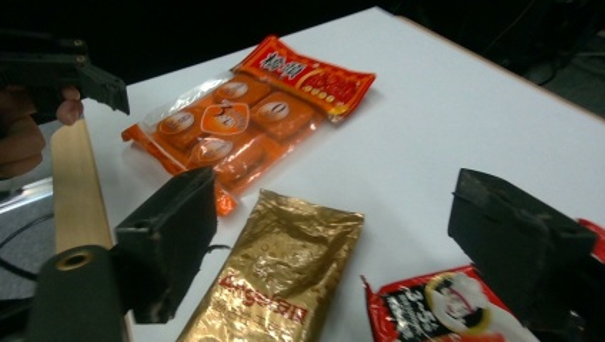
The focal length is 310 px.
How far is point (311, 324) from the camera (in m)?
0.197
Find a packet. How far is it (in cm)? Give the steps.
Position in the image: (267, 298)
Edge pixels: (227, 260), (330, 301)
Apparent span = √((330 − 227)² + (301 − 260)²) = 111 px
True span ≈ 7.9 cm
Distance = focal length × true span / apparent span = 310 × 7.9 / 111 = 22.1 cm
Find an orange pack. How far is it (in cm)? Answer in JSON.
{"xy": [239, 121], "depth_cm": 33.7}
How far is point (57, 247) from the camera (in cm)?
28.8
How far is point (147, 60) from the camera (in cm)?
75.7
